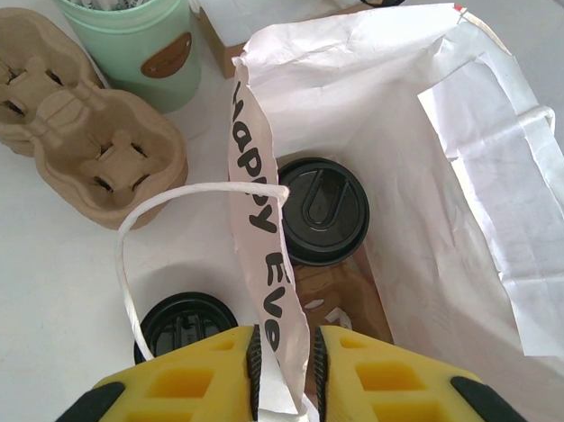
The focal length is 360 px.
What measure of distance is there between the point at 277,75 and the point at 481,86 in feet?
0.33

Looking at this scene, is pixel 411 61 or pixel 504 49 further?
pixel 411 61

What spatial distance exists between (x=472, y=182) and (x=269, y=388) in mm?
283

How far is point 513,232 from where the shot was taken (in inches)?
7.00

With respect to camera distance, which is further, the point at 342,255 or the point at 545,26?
the point at 545,26

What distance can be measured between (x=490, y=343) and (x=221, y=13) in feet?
1.30

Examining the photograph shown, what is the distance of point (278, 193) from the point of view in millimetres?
132

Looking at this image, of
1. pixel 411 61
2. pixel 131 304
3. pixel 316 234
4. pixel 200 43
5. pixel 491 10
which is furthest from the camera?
pixel 491 10

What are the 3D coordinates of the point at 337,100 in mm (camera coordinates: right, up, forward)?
(35, 71, 226)

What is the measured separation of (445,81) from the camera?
187mm

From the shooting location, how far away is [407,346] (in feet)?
1.02

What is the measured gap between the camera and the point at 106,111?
315mm

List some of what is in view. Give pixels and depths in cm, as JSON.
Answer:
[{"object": "mint-green cup", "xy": [137, 40], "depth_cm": 28.6}, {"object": "takeout coffee", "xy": [323, 210], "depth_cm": 27.8}]

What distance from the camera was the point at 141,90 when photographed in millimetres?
351

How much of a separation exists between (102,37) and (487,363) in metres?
0.36

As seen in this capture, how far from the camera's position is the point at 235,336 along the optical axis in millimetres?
83

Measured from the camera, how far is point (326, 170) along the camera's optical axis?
0.925 ft

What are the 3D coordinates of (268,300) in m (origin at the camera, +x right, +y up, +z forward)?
(-0.006, -0.038, 0.149)
